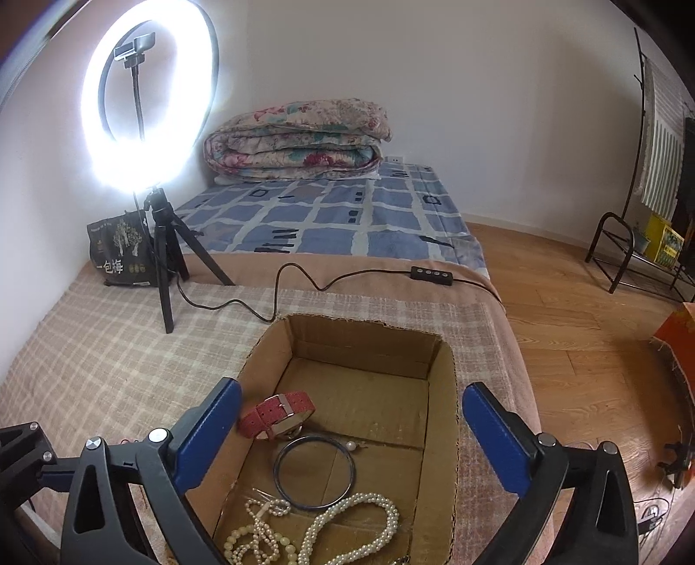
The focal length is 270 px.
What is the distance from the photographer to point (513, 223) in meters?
1.389

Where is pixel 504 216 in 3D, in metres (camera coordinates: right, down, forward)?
(0.939, -0.522, 1.376)

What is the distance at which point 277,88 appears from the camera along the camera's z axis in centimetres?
106.1

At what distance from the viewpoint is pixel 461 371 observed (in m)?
0.277

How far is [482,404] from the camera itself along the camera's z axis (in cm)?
8.8

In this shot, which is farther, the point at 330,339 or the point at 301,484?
the point at 330,339

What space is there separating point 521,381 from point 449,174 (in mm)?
1343

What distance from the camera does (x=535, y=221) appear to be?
1.339 meters

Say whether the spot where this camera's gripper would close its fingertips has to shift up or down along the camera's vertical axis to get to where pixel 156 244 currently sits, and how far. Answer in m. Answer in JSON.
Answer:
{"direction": "up", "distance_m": 0.117}

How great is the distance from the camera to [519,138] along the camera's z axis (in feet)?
3.449

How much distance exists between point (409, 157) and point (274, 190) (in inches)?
32.22

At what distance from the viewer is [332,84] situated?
3.421 feet

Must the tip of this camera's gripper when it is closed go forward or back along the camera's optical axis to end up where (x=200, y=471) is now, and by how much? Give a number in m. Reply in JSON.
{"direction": "back", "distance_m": 0.065}

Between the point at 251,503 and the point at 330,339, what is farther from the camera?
the point at 330,339

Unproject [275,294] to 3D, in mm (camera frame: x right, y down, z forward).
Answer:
(-110, -11, 386)

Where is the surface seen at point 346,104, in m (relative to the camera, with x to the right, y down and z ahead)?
(-0.011, -0.696, 0.757)

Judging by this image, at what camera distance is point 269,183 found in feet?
3.063

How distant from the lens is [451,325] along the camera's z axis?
334 mm

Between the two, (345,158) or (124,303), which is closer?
(124,303)

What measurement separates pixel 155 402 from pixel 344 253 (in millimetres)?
406

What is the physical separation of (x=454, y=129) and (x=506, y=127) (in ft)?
1.029

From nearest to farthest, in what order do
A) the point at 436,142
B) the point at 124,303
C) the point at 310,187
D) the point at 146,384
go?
the point at 146,384
the point at 124,303
the point at 310,187
the point at 436,142

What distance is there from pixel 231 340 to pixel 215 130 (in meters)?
0.959

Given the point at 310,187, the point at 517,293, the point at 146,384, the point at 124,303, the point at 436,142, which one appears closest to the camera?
the point at 146,384

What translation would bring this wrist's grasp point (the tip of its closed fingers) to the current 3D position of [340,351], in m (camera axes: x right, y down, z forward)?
(-0.011, 0.015, 0.148)

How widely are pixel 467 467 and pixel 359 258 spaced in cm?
36.6

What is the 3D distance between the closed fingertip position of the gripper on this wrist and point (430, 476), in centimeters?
12.9
